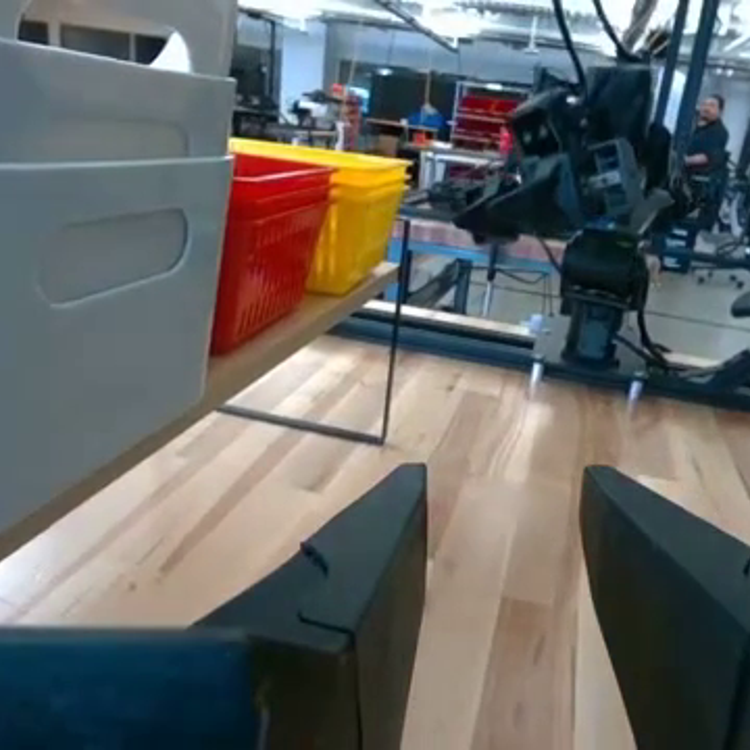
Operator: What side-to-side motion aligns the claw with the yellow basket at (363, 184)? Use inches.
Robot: left by 2.4 inches
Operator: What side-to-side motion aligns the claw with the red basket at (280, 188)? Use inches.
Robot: left by 3.2 inches
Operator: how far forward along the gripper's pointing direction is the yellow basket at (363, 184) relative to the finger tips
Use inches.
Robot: 11.4 inches
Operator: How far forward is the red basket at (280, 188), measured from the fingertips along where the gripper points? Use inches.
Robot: 7.2 inches
